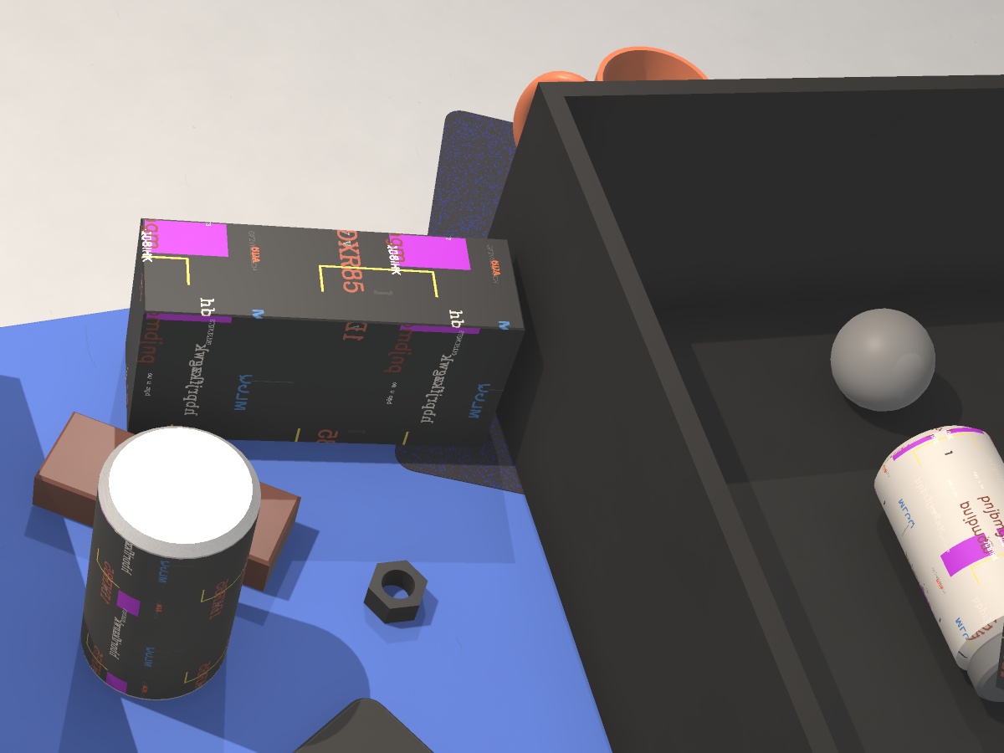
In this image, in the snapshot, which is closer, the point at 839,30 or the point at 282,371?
the point at 282,371

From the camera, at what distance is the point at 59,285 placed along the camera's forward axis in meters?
1.787

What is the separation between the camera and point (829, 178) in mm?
1001

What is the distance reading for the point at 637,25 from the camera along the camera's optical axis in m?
2.252

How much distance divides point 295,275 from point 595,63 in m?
1.361

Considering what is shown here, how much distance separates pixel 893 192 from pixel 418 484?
313mm

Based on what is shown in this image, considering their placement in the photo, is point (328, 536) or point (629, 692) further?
point (328, 536)

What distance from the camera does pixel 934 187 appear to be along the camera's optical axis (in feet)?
3.390

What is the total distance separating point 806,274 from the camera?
1065 millimetres

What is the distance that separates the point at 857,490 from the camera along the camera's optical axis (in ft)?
3.290

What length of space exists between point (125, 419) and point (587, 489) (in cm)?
23.5

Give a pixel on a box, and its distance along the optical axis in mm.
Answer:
(320, 334), 876 mm

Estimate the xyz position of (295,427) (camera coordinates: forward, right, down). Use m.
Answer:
(0.929, -0.103, 0.025)

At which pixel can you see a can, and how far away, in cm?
[167, 560], 74.3 cm

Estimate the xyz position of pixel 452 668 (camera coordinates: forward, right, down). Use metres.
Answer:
(0.877, -0.023, 0.138)

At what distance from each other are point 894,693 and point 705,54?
143.2cm

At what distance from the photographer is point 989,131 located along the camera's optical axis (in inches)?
39.64

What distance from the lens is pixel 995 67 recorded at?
93.25 inches

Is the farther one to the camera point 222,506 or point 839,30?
point 839,30
